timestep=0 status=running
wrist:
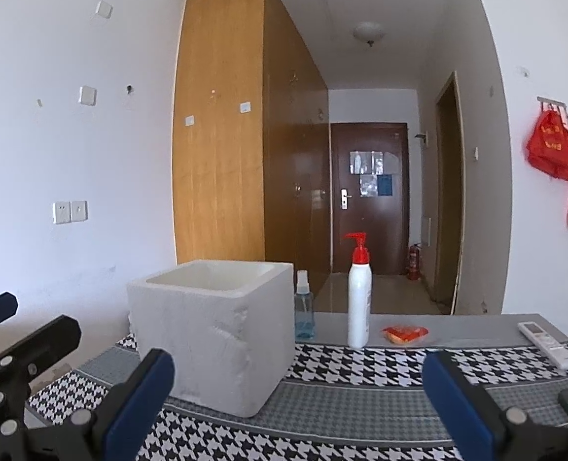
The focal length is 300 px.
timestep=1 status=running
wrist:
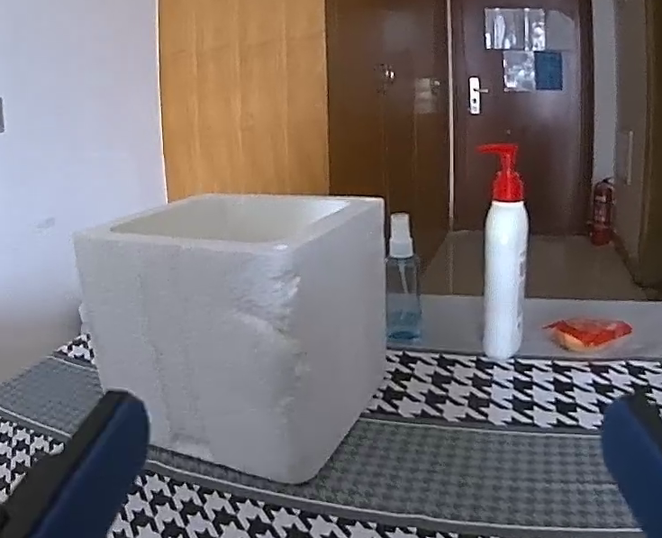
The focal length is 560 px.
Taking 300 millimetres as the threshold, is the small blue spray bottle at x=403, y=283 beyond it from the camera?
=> Yes.
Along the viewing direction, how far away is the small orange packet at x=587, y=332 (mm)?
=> 485 millimetres.
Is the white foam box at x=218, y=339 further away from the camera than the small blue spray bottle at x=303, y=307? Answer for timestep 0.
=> No.
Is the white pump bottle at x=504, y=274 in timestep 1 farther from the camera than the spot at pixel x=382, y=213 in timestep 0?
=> No.
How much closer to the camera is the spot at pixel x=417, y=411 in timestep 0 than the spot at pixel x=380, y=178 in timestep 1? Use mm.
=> 1828 millimetres.
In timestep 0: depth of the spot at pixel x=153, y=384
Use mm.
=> 85 millimetres.
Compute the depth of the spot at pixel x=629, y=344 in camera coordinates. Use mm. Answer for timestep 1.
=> 496 millimetres.
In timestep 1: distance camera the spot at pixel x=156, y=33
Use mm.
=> 1624 millimetres.
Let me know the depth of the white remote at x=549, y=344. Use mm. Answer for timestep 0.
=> 349 millimetres.
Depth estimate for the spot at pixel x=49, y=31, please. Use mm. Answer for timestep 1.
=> 1211 millimetres.
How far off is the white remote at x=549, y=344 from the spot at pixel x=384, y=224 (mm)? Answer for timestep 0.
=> 3572 millimetres.
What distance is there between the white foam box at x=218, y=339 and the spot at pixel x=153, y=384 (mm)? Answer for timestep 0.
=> 231 millimetres.
